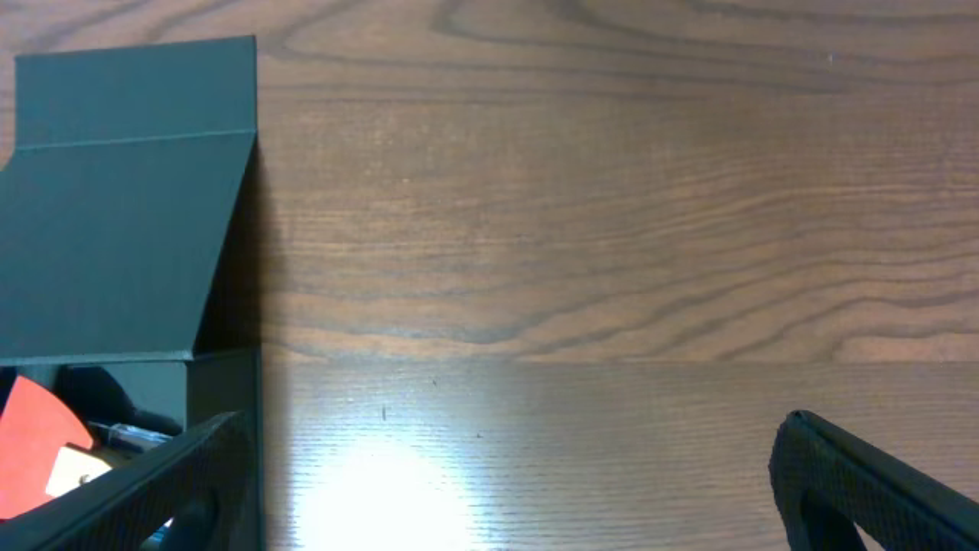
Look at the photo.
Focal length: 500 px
distance from fingertips to the lid: 40.7 centimeters
